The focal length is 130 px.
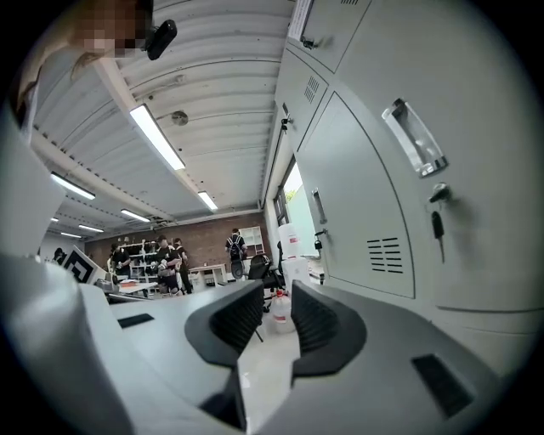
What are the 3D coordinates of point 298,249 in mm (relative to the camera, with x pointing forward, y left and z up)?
(1623, -300, -396)

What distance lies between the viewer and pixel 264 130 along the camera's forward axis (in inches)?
73.55

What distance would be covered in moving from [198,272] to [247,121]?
454.7 centimetres

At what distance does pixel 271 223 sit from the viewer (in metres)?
3.984

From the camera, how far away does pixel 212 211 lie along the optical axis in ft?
14.338

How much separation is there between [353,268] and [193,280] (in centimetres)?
474.7

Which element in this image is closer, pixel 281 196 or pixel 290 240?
pixel 290 240

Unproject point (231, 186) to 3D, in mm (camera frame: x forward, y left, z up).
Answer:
(3411, 1219, 897)

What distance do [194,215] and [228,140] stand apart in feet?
11.342

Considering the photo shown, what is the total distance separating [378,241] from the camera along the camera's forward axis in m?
0.187

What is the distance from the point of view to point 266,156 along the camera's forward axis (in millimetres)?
2470

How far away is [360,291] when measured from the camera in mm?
232

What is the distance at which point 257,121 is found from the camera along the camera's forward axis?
166.4 cm

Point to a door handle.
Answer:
(416, 135)

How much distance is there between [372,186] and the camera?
0.605 feet

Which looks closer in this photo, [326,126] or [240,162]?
[326,126]

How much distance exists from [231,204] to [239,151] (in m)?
2.641
